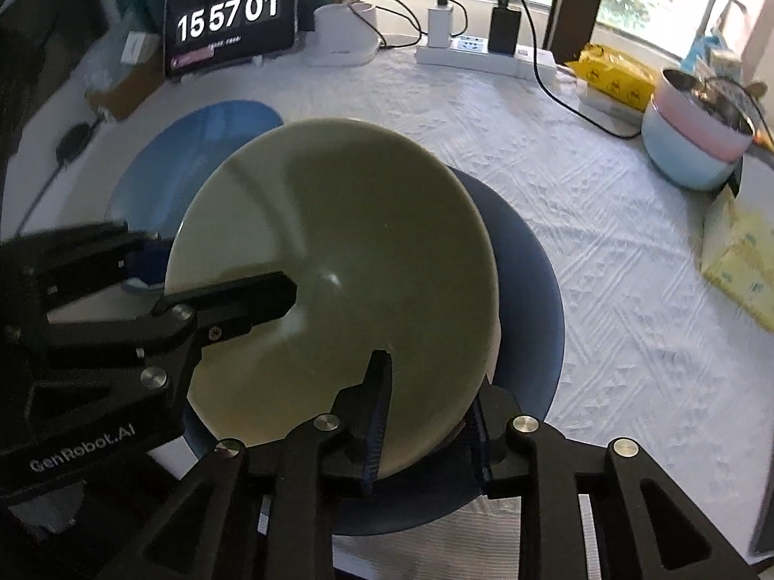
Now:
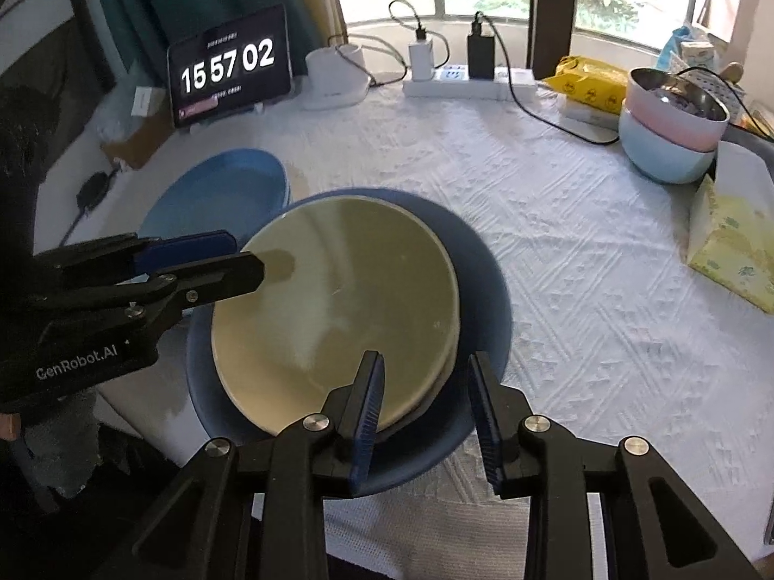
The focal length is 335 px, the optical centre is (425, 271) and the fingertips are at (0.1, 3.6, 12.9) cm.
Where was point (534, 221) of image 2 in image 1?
[554, 209]
